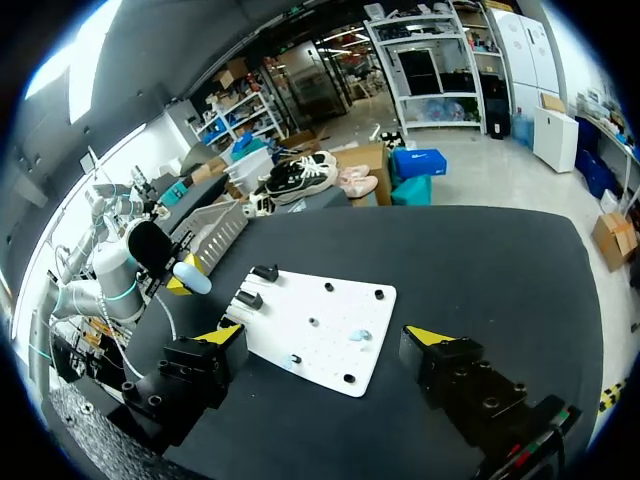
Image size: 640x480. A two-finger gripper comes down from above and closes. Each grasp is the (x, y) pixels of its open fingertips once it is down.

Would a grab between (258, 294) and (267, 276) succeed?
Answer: No

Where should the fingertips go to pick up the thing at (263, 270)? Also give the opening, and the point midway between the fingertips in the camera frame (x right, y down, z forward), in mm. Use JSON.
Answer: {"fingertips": [[254, 278], [287, 268]], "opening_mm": 76, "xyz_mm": [-104, 43, 392]}

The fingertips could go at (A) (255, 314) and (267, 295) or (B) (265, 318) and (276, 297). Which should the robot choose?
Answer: A

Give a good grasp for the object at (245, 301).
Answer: [[244, 316], [259, 289]]

